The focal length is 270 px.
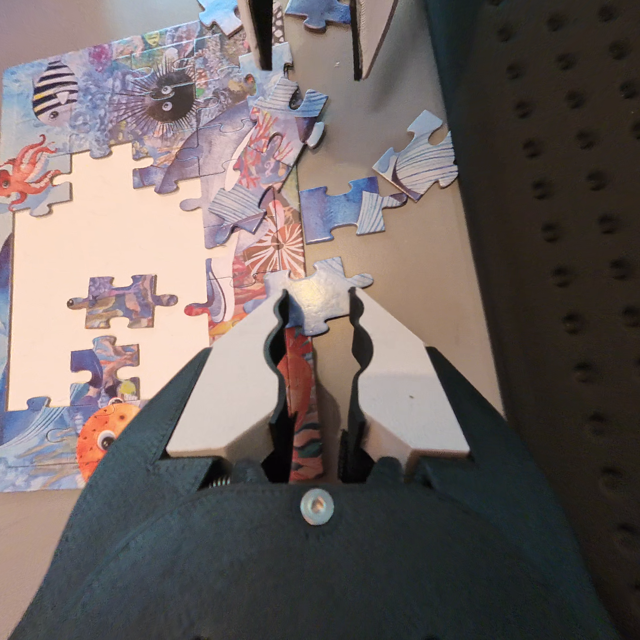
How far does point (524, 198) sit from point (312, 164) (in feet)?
0.380

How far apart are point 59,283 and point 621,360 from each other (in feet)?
1.022

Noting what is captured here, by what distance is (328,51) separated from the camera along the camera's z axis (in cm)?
17.2

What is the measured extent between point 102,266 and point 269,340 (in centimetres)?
15.4

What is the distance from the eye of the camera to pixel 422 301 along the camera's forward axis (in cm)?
14.8

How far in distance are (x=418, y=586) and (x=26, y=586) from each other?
250mm

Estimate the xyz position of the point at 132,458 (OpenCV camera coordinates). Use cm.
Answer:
(-4.3, 3.1, 6.1)

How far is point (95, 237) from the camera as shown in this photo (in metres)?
0.179

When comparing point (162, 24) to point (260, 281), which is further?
point (162, 24)

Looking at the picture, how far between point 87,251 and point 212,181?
0.096 metres

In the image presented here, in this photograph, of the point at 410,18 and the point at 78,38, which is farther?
the point at 78,38

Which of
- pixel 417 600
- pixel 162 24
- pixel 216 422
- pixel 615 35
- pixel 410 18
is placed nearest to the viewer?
pixel 417 600

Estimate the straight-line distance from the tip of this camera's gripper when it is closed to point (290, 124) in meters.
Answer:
0.109

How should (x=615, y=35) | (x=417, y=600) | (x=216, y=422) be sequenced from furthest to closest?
(x=615, y=35)
(x=216, y=422)
(x=417, y=600)

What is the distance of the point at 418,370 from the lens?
0.083 metres

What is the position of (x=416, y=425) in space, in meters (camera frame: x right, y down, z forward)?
(0.024, 0.026, 0.067)

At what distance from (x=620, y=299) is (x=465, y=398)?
0.105 metres

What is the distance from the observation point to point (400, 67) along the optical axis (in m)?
0.165

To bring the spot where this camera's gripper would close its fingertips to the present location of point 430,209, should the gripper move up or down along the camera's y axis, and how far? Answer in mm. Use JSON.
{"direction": "up", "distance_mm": 48}

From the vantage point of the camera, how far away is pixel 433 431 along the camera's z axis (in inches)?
2.60

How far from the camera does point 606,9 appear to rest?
13.2 cm

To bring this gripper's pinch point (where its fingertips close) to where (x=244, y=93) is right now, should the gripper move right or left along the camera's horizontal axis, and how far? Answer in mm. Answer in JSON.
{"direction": "left", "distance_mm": 50}

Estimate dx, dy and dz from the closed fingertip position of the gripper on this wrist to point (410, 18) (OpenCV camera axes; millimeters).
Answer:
(56, -172, 15)

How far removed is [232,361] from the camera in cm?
8.7

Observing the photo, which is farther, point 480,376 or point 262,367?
point 480,376

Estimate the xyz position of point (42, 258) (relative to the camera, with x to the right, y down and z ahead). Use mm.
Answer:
(-189, -42, 182)

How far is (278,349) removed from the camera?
4.10 inches
